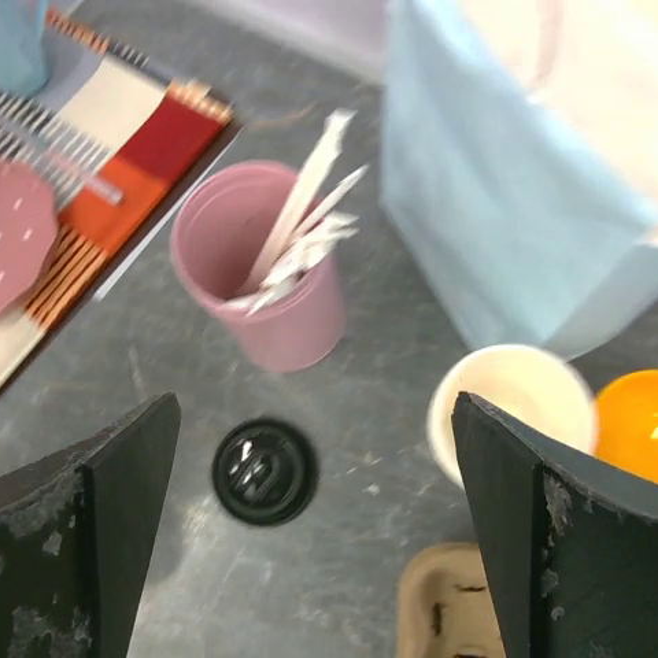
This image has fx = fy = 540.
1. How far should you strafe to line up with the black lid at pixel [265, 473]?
left 4.3 cm
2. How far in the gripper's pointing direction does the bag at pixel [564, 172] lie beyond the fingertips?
11.7 cm
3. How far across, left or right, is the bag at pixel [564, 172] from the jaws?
right 10.6 cm
